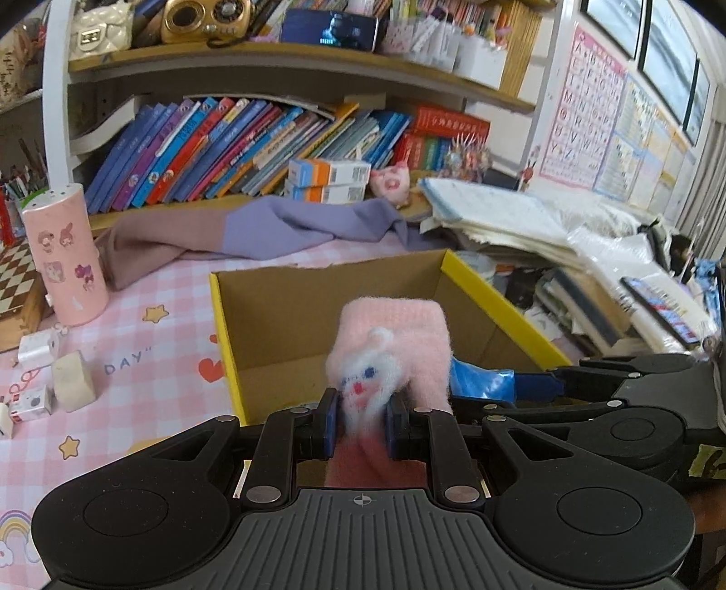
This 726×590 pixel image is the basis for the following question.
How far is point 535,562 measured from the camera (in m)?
0.039

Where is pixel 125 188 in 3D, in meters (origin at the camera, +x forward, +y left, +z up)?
(0.469, 0.431, 0.225)

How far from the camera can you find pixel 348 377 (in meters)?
0.135

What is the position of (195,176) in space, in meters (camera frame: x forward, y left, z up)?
(0.523, 0.307, 0.248)

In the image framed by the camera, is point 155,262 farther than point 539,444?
Yes

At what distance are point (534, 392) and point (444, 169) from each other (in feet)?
1.984

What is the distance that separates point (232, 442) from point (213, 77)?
0.723m

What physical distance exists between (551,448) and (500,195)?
0.639 m

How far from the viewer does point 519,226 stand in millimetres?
514

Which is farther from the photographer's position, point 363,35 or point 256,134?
point 256,134

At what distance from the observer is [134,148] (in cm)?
43.9

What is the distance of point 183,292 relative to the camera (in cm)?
40.7

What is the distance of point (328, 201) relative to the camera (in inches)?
23.89

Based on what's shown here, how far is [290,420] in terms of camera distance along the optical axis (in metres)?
0.092

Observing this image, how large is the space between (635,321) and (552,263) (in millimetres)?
205

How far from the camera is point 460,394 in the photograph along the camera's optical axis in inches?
7.45

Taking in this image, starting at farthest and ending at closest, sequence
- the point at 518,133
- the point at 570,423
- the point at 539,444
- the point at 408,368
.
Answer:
the point at 518,133 → the point at 408,368 → the point at 570,423 → the point at 539,444

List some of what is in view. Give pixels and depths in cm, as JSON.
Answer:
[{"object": "fluffy pink glove", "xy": [395, 345], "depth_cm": 14.9}]
